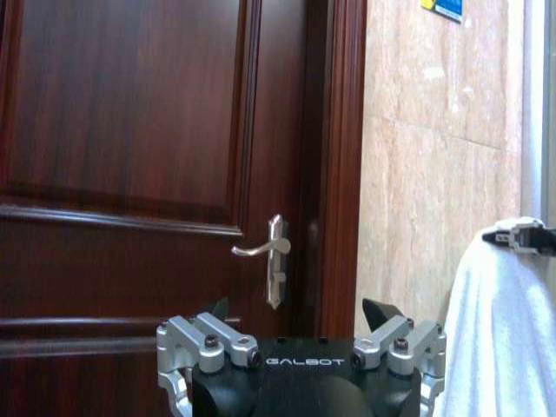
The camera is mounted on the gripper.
Query: Tell me the distance from the viewpoint to pixel (461, 155). In millimetres, please. Roughly is fine.
Result: 644
Query: Distance from camera to pixel (450, 33) minus distance to pixel (19, 134): what is it (millimetres)? Roughly is fine.
Result: 181
Query: How long would a straight line from pixel (461, 155) to pixel (450, 33) be (millimetres)? Roughly is fine.
Result: 215
